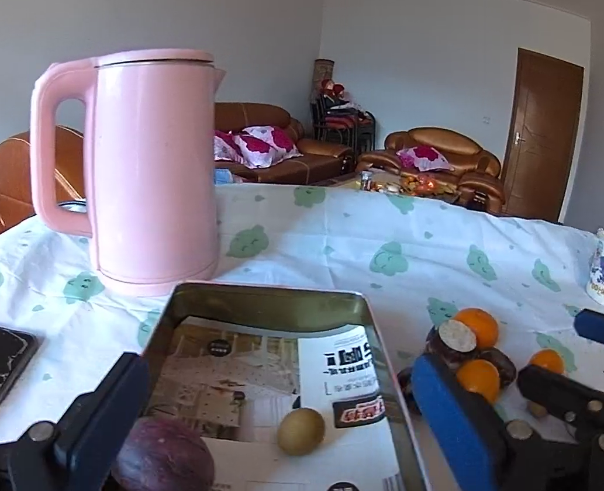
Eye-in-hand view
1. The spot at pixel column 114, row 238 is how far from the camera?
30.2 centimeters
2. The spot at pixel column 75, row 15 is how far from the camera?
167.2 centimeters
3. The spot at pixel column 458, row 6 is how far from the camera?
337.2 centimeters
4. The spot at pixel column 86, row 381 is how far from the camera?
20.6 centimeters
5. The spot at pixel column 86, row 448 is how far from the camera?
6.1 centimeters
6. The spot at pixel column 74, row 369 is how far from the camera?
21.2 centimeters
